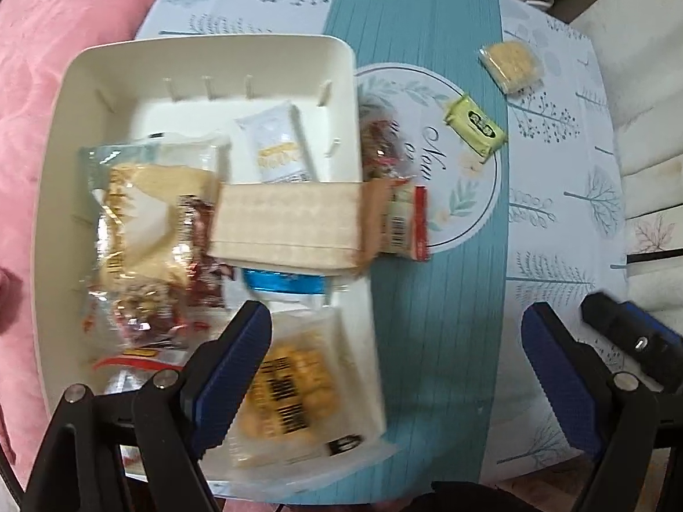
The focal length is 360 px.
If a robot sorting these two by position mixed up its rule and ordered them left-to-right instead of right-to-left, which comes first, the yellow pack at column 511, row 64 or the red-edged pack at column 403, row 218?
The red-edged pack.

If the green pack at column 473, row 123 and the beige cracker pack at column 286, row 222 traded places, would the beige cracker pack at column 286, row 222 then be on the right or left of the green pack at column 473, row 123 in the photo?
Right.

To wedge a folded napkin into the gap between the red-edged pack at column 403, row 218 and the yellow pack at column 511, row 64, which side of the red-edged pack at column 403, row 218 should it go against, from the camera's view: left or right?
Right.

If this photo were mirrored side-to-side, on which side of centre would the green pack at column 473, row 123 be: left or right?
Left.

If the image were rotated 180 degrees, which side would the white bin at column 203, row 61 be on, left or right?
Right.

